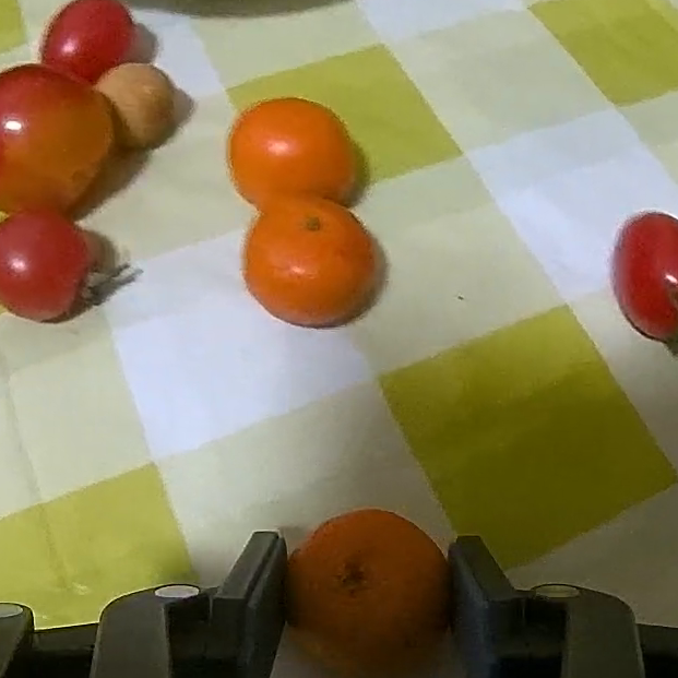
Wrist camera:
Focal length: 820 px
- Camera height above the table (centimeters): 17.5
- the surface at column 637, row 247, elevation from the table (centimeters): 1.8
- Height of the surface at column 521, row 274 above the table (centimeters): 0.0
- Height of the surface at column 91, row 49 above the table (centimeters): 1.8
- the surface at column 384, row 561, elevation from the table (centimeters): 3.4
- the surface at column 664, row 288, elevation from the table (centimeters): 1.7
